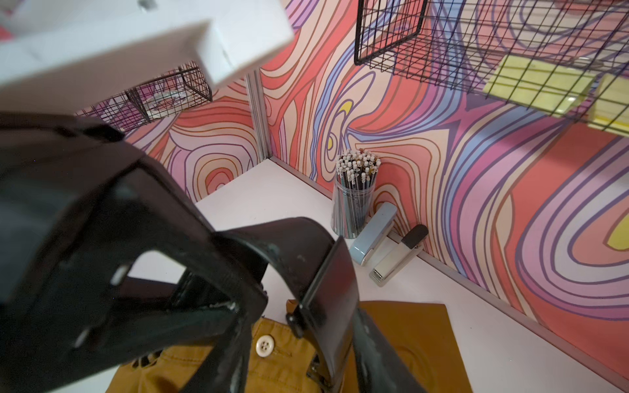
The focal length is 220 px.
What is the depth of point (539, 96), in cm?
14.8
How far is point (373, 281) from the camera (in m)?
0.461
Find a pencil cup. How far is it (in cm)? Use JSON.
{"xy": [352, 201], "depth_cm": 45.2}
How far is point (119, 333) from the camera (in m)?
0.076
